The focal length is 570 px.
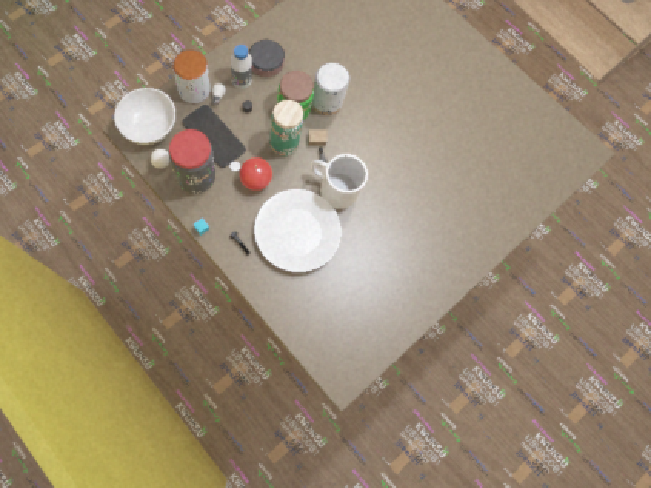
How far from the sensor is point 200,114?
1.260 m

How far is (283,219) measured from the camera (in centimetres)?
122.5

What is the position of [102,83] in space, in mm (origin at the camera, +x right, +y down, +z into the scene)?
(-908, -653, 2215)

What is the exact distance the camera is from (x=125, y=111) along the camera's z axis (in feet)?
4.004

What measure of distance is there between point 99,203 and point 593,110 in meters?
2.031

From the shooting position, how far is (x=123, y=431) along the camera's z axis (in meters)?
1.030

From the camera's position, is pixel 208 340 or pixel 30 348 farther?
pixel 208 340

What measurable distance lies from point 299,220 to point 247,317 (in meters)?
0.907

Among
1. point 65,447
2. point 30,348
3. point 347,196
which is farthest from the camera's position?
point 347,196

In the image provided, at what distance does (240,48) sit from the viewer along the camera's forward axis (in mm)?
1194

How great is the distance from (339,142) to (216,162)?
283mm

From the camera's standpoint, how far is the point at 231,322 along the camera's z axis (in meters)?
2.036

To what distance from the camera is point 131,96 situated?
121.3 centimetres

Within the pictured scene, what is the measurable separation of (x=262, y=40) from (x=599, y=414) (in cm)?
172.9

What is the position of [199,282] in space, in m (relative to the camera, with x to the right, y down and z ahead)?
(-0.461, 0.141, 2.058)

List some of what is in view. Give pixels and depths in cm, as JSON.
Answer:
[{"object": "jar", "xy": [297, 90], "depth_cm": 120.1}, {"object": "bowl", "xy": [145, 116], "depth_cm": 124.6}, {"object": "plate", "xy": [297, 230], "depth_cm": 122.2}]

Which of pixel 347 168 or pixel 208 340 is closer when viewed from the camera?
pixel 347 168

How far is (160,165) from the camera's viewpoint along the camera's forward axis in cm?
119.3
